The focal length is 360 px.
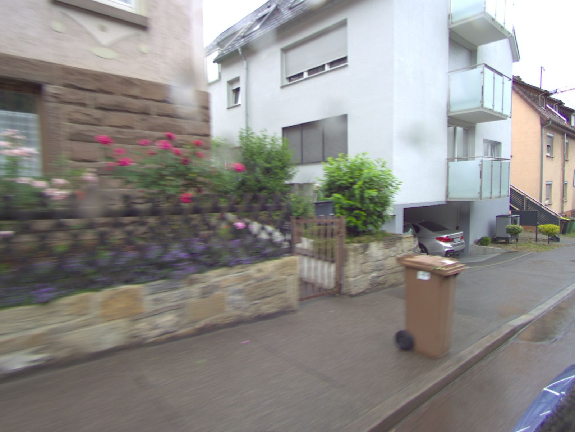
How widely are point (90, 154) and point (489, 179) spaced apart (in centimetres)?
1152

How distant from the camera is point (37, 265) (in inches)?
108

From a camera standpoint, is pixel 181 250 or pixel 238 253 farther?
pixel 238 253

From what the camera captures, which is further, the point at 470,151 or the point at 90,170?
the point at 470,151

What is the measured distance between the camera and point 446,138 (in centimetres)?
1209

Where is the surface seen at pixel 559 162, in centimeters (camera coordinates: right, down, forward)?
(1735, -327, 2381)

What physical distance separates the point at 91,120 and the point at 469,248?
13602mm

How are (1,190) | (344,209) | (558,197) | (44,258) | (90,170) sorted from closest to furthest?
1. (1,190)
2. (44,258)
3. (90,170)
4. (344,209)
5. (558,197)

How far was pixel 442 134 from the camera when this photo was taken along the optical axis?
1181 centimetres

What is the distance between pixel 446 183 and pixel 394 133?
137 inches

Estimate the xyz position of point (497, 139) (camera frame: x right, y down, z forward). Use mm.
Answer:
(9000, -3151, 15772)

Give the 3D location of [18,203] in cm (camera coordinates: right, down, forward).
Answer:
(-230, -10, 293)

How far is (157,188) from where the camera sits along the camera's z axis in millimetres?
3975

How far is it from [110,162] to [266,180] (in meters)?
4.33

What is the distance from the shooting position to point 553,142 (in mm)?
23266

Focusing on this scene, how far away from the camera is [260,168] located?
7.87 m

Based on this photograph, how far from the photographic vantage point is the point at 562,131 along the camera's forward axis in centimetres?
2433

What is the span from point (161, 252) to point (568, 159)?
101ft

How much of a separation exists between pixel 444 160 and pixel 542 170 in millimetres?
12864

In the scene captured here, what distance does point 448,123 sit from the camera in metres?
12.0

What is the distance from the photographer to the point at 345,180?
19.8 feet

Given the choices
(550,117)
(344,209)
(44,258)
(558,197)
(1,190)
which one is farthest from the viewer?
(558,197)

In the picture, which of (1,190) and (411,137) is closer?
(1,190)
